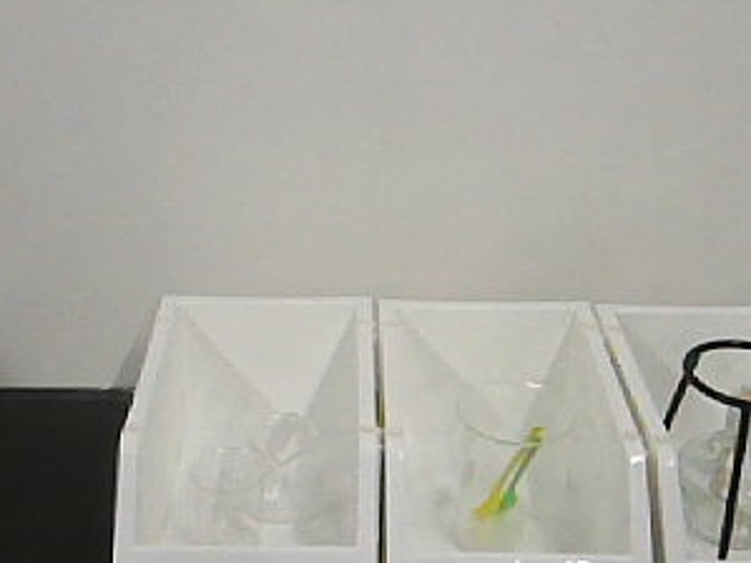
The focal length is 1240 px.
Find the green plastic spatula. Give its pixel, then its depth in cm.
(506, 493), 83.1 cm
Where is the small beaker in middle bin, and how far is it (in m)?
(493, 418), 0.905 m
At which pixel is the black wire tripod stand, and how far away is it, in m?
(686, 383), 0.890 m
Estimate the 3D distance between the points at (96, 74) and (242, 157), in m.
0.12
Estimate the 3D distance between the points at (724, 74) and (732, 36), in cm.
2.7
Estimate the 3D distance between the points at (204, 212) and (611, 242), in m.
0.31
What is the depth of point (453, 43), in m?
0.88
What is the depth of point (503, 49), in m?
0.88
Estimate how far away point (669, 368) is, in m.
0.90
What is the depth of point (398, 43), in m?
0.88
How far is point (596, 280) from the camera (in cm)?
95.3
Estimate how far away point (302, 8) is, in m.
0.88
